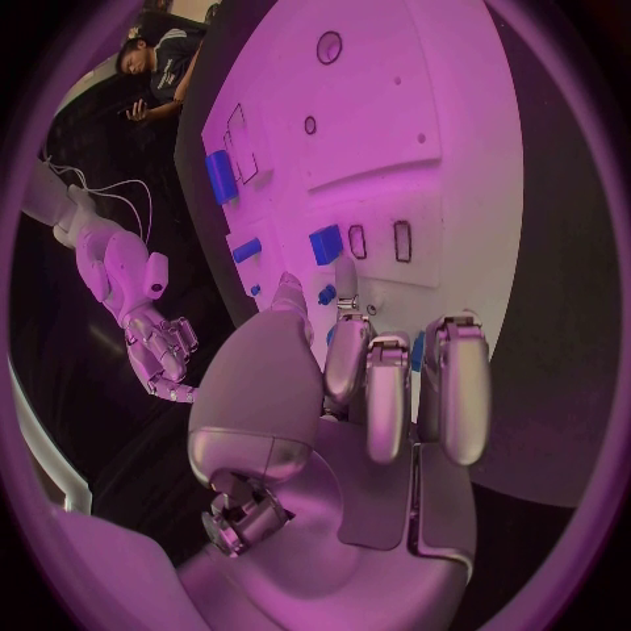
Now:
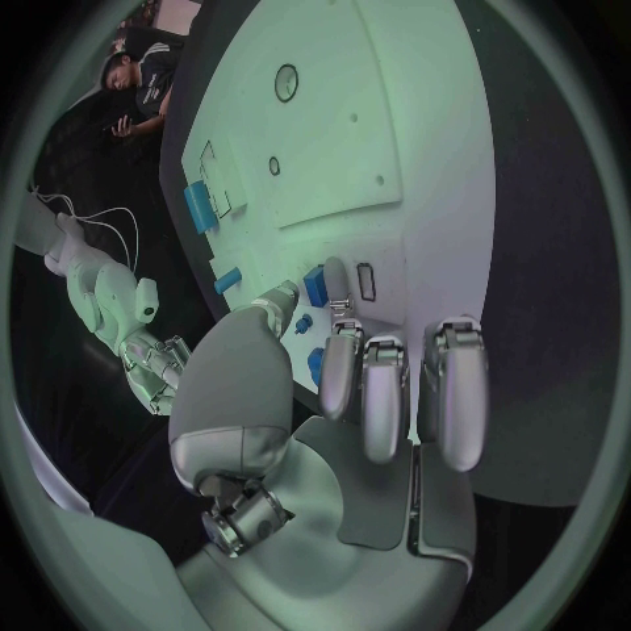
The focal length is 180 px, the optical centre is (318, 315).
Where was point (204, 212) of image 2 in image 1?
[225, 181]
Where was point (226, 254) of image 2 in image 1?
[245, 225]
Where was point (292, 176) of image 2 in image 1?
[329, 136]
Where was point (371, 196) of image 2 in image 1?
[412, 153]
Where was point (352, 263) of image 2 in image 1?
[389, 222]
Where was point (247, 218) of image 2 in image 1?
[272, 185]
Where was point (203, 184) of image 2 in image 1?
[225, 153]
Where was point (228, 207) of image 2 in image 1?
[254, 170]
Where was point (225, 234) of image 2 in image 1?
[246, 205]
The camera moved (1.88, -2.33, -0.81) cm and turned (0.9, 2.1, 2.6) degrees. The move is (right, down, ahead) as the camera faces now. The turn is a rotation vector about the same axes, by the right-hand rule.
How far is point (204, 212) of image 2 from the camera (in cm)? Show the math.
Same point in image 1: (225, 181)
Lens distortion: too large to triangulate
Depth ≈ 20.2 cm
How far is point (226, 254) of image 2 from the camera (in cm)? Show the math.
Same point in image 1: (245, 225)
Lens distortion: too large to triangulate
Depth ≈ 25.1 cm
